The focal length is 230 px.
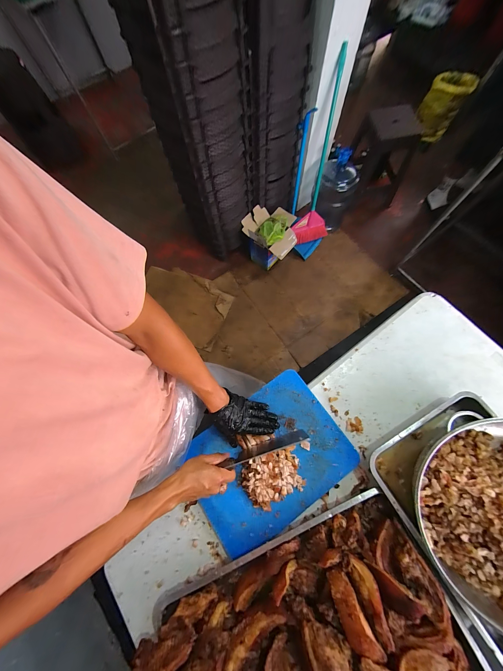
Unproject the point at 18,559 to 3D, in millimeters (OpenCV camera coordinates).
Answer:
(-213, 204, 207)

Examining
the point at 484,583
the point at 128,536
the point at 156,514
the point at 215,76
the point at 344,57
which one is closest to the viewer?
the point at 128,536

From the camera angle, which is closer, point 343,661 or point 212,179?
point 343,661

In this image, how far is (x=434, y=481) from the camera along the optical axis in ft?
1.710

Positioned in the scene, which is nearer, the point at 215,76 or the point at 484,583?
the point at 484,583

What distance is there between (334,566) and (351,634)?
91 millimetres

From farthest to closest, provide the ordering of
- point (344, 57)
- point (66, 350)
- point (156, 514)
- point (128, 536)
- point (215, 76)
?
point (344, 57), point (215, 76), point (156, 514), point (128, 536), point (66, 350)

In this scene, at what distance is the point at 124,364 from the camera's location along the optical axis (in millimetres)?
316

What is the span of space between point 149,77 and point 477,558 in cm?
156.8

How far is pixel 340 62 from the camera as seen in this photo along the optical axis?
0.969 metres

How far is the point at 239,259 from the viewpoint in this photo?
61.17 inches

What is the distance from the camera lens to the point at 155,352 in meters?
0.398

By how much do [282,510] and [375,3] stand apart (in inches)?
110.27

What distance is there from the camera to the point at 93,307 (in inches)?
9.77

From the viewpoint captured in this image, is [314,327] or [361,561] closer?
[361,561]

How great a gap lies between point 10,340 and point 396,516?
733 millimetres

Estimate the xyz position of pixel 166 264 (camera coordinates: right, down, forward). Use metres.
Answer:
(-0.653, -0.545, 1.742)

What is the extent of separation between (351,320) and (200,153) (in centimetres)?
117.0

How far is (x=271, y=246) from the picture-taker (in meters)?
1.383

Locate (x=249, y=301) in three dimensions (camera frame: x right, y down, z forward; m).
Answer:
(-0.014, -0.227, 1.510)

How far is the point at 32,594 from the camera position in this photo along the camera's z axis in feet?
0.877

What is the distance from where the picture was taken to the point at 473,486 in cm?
48.8

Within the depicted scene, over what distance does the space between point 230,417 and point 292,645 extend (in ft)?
1.504
